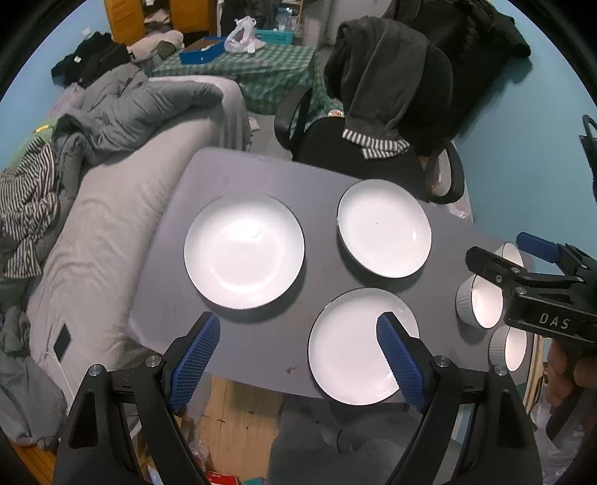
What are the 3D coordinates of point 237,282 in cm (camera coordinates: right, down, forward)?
(-8.7, 4.3, 31.9)

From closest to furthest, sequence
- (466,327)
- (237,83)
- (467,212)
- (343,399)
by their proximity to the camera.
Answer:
1. (343,399)
2. (466,327)
3. (467,212)
4. (237,83)

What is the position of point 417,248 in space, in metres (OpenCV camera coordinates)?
(0.201, -0.007, 0.348)

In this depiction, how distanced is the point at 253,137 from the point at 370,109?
0.818 m

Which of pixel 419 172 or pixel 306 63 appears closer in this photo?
pixel 419 172

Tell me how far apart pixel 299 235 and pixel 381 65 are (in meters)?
0.707

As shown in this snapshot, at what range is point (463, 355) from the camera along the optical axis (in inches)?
12.32

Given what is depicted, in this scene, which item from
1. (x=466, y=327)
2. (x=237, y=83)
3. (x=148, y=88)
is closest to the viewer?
(x=466, y=327)

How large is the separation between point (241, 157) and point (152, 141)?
1.976 ft

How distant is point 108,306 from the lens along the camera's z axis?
517 mm

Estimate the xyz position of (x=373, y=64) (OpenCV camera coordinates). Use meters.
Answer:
(0.257, -0.639, 0.549)

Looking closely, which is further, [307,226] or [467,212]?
[467,212]

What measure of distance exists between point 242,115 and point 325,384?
1283mm

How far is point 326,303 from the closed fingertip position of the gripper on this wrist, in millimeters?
206

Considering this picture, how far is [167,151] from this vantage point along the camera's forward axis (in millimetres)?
686

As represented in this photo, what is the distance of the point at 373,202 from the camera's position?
0.374 m

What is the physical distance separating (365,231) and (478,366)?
14.31 inches

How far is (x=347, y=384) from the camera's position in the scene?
27.4 centimetres

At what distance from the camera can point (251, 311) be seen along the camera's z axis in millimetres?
316

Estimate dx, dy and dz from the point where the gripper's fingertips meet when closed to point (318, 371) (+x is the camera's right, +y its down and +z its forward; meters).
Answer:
(0.027, 0.124, 0.145)

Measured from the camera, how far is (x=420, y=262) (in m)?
0.332

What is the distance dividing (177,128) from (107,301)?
0.684 metres

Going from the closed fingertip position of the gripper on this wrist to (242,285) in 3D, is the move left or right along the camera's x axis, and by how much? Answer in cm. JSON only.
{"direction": "left", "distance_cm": 7.9}

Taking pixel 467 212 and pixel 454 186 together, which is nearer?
pixel 454 186

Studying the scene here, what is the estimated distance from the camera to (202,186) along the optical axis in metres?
0.370

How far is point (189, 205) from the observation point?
35.5 cm

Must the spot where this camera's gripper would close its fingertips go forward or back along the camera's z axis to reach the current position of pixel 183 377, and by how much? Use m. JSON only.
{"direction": "back", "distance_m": 0.062}
